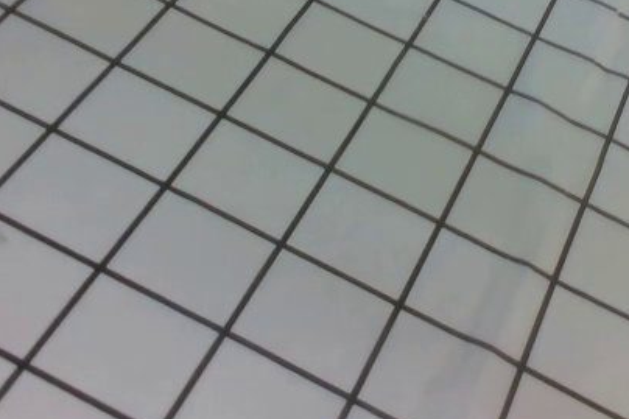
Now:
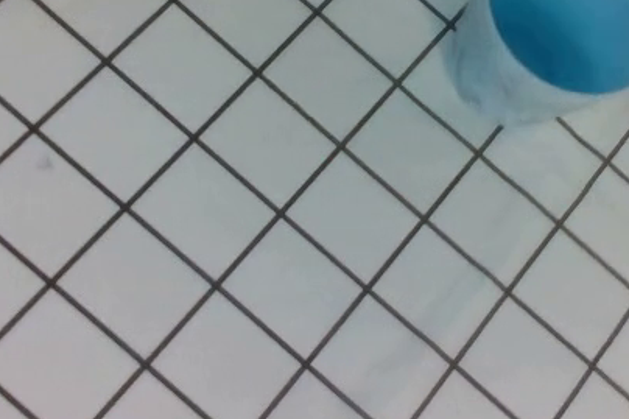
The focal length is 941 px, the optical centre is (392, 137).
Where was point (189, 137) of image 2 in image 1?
[160, 186]
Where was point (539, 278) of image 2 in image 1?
[582, 260]
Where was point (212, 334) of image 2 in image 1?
[231, 386]
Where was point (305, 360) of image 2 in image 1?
[350, 394]
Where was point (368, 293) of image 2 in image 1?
[401, 309]
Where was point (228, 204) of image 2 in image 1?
[218, 245]
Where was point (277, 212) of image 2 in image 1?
[277, 243]
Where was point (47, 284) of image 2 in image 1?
[19, 367]
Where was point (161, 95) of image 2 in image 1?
[119, 152]
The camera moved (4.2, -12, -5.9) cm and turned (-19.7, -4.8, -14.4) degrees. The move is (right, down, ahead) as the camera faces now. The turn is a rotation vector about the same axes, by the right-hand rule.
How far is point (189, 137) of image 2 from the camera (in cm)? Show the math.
In image 1: (160, 186)
Lens distortion: small
Without the rotation = (160, 186) rotated by (19.7, 4.8, 14.4) degrees = (269, -193)
Disparity in y = -193 - 137 = -330 px
Pixels from centre = -193 - 137 = -330 px
Depth = (focal length * move down - pixels from centre * move ahead) / disparity = (941 * (-12) - (-330) * (-5.9)) / (-330) = (-11292 - 1947) / (-330) = -13239 / (-330) = 40.1 cm
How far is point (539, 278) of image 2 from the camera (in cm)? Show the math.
In image 1: (582, 260)
Lens distortion: small
Without the rotation = (582, 260) rotated by (19.7, 4.8, 14.4) degrees = (670, -9)
Disparity in y = -9 - 278 = -287 px
Pixels from centre = -9 - 137 = -146 px
Depth = (focal length * move down - pixels from centre * move ahead) / disparity = (941 * (-12) - (-146) * (-5.9)) / (-287) = (-11292 - 861.4) / (-287) = -12153.4 / (-287) = 42.3 cm
